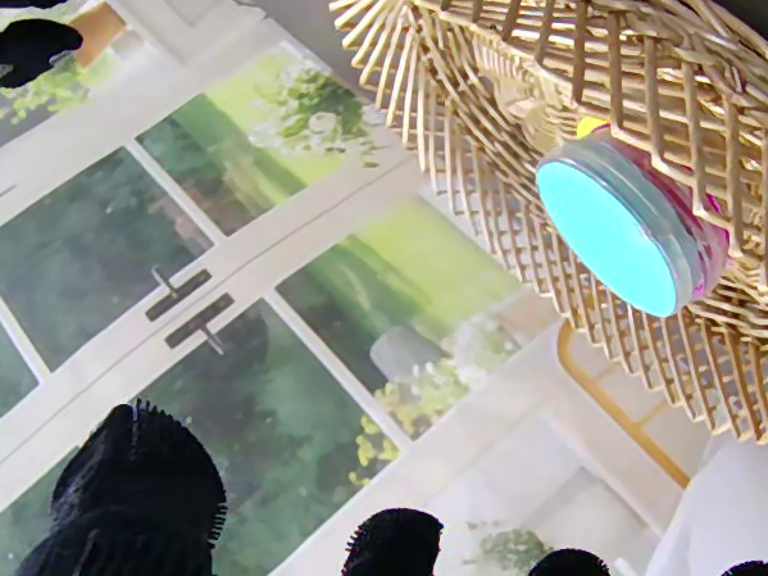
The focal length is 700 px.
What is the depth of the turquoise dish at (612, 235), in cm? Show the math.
Real size ≈ 8.7 cm
Edges: (555, 148), (703, 296)
Size in the image = √((703 - 555)² + (296 - 148)²) = 209 px
Depth = focal length × real size / size in the image = 700 × 8.7 / 209 = 29.1 cm
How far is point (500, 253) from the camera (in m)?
0.439
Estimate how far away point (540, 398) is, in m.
0.591
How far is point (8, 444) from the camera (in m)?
0.669
